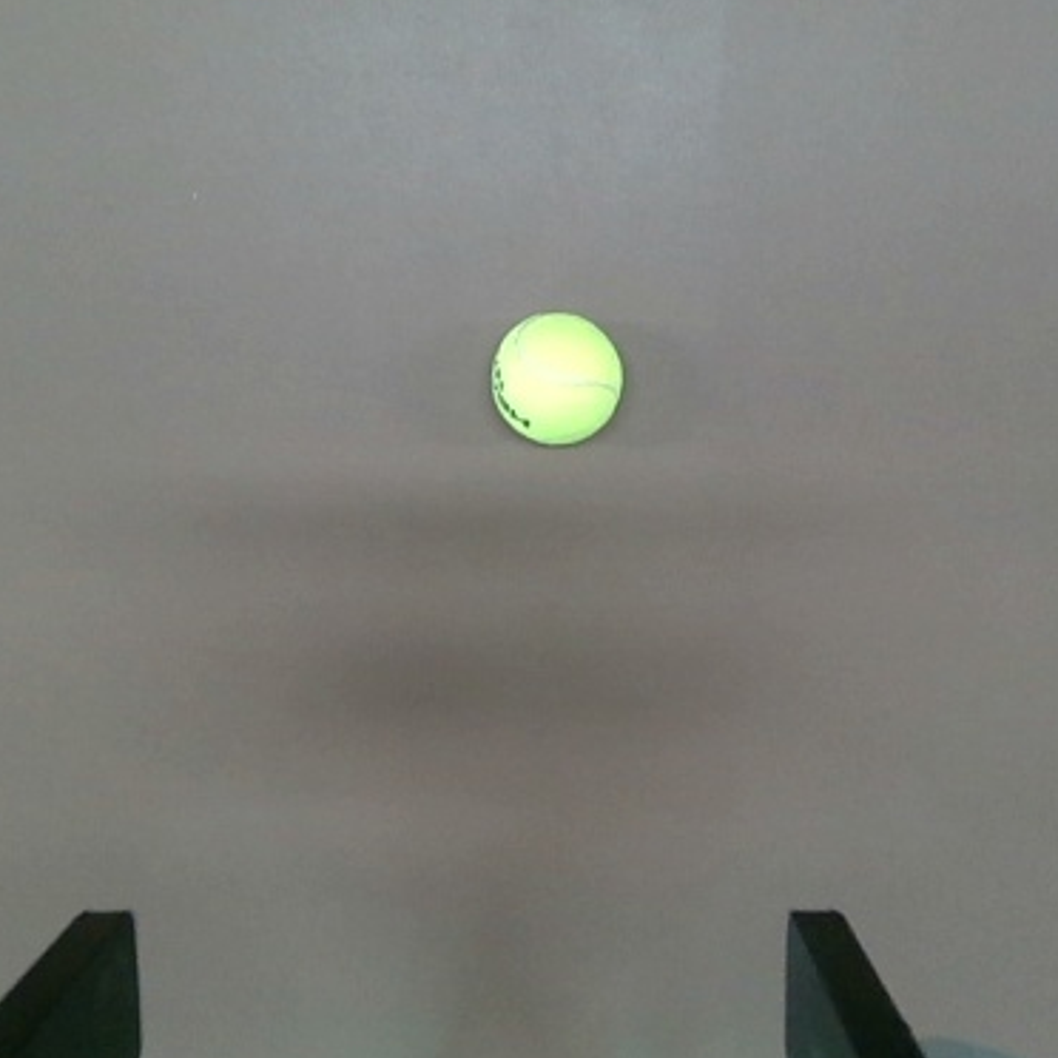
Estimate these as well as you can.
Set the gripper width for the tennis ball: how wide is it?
2.6 inches.
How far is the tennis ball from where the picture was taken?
20.8 inches.
